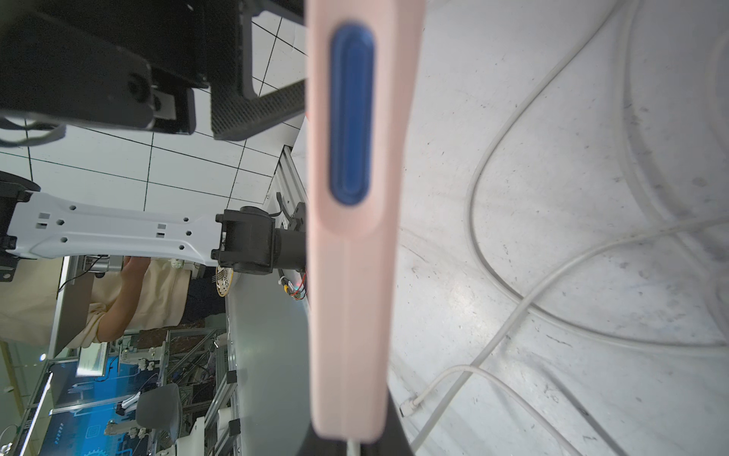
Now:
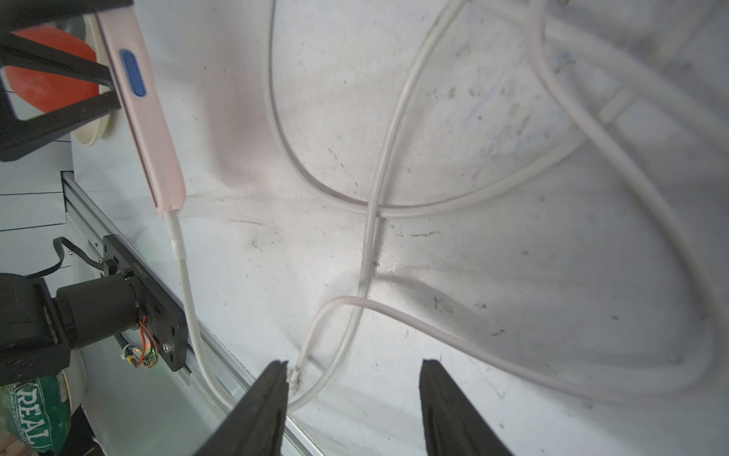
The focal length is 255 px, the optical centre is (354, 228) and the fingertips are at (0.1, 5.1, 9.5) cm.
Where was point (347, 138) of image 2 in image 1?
[522, 247]
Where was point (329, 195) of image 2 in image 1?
[490, 273]
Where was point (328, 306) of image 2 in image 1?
[456, 343]
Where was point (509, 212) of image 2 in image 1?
[637, 365]
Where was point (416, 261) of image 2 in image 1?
[542, 353]
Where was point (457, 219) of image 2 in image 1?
[590, 346]
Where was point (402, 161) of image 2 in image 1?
[560, 284]
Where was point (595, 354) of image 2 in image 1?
out of view
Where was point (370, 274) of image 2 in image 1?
[500, 340]
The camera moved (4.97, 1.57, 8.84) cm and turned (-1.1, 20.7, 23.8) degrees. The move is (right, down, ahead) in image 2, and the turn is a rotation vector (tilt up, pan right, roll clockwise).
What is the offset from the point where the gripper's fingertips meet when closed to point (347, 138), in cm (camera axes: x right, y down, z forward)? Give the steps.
Same point in image 1: (522, 247)
Lens distortion: small
With the camera's turn undone = (522, 247) rotated by (1.1, -20.7, -23.8) degrees = (407, 198)
Shift in x = 407 - 347 = 60 px
Pixels from centre = 407 - 354 = 53 px
Depth = (focal length · move right - pixels from centre · move ahead) / shift = (255 · 4.97 - 53 · 8.84) / 60 = (1267.35 - 468.52) / 60 = 798.83 / 60 = 13.3 cm
Right of the camera ≈ -0.3 cm
Down from the camera ≈ -4.3 cm
From the fingertips = (right, down, depth) - fingertips = (-0.3, -4.3, 13.3) - (0.1, 5.1, 9.5) = (-0.4, -9.4, 3.8) cm
Between the fingers? no
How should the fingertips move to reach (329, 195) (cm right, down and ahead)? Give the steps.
Same point in image 1: (490, 273)
Lens distortion: small
With the camera's turn undone = (490, 273) rotated by (1.1, -20.7, -23.8) degrees = (394, 229)
Shift in x = 394 - 329 = 65 px
Pixels from centre = 394 - 354 = 40 px
Depth = (focal length · move right - pixels from centre · move ahead) / shift = (255 · 4.97 - 40 · 8.84) / 65 = (1267.35 - 353.6) / 65 = 913.75 / 65 = 14.1 cm
Right of the camera = (x - centre x) · depth / focal length = (329 - 354) · 14.1 / 255 = -1.4 cm
Down from the camera = (y - centre y) · depth / focal length = (195 - 228) · 14.1 / 255 = -1.8 cm
From the fingertips = (right, down, depth) - fingertips = (-1.4, -1.8, 14.1) - (0.1, 5.1, 9.5) = (-1.5, -6.9, 4.6) cm
Between the fingers? no
